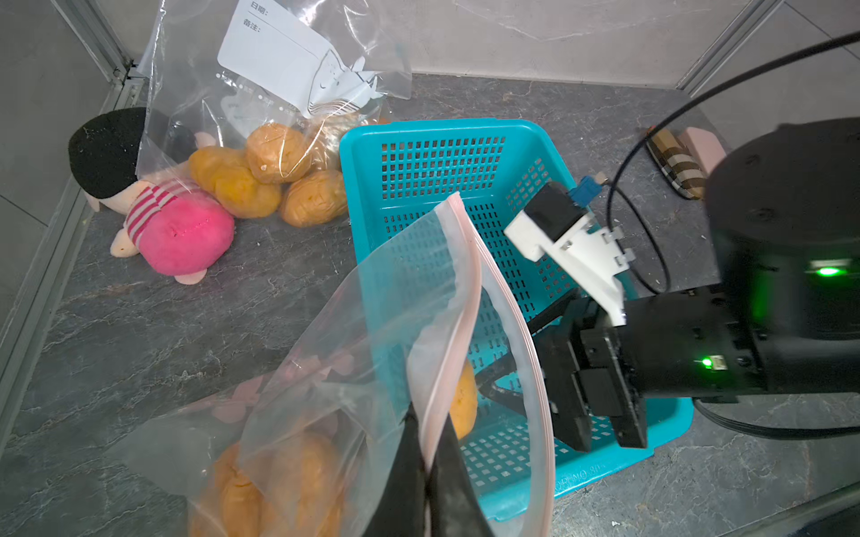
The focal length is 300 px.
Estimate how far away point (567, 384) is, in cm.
17.7
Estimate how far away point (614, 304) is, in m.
0.172
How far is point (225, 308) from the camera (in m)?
0.329
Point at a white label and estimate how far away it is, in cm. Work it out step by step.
Position in the image: (273, 51)
Edges: (279, 97), (318, 34)
Span in the image = sqrt((318 - 279)**2 + (97 - 34)**2) = 74 px
Physical span ~ 7.0 cm
Distance from the camera = focal length * physical span / span in the image = 300 * 7.0 / 74 = 28.4 cm
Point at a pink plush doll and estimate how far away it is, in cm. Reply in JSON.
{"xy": [177, 226], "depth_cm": 29.7}
